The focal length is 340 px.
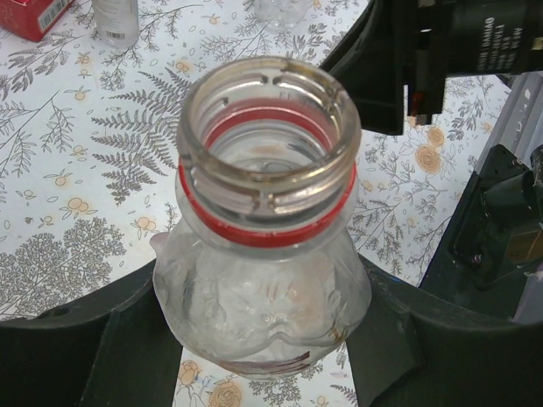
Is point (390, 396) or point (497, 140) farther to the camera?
point (497, 140)

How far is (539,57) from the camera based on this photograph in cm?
17.9

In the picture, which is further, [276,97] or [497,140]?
[497,140]

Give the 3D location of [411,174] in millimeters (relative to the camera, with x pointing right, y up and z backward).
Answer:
(173, 36, -427)

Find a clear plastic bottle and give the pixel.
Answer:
(266, 284)

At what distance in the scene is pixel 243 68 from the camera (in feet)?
0.269

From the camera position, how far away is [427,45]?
0.597 feet

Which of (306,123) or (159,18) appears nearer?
(306,123)

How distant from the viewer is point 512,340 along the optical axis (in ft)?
0.139

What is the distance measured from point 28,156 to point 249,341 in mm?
307

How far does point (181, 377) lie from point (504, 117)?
1.837 ft

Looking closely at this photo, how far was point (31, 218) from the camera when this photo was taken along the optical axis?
0.928 feet

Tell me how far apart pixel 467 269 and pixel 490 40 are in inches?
12.17

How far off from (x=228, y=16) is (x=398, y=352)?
43.1 cm

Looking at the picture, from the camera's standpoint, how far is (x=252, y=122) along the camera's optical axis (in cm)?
8.8

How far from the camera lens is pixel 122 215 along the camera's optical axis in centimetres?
30.6

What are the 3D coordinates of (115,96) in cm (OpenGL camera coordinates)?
(-15.4, 10.5, -33.7)

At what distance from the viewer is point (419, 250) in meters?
0.397
